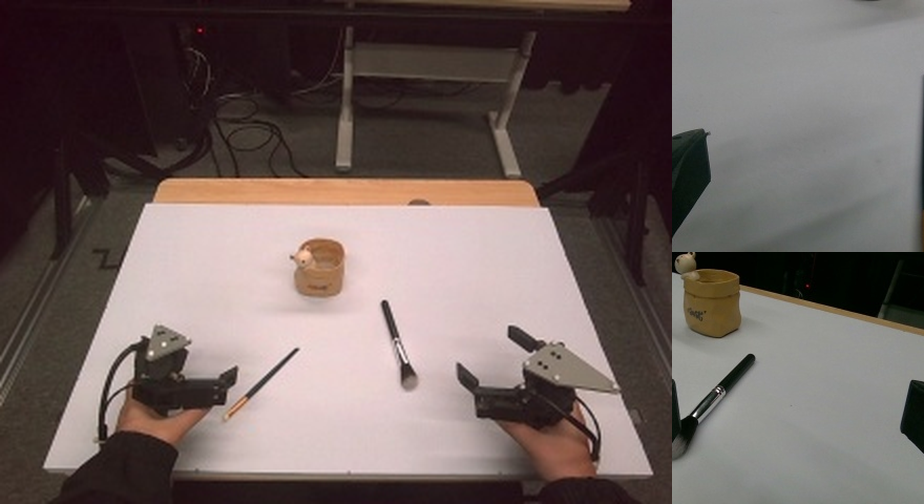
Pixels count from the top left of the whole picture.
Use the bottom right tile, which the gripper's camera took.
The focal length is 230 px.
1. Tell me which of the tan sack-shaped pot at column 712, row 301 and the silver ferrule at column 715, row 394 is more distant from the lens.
tan sack-shaped pot
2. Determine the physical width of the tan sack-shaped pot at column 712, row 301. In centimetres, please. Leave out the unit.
7.7
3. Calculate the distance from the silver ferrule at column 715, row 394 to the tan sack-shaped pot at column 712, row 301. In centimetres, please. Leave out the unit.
14.5
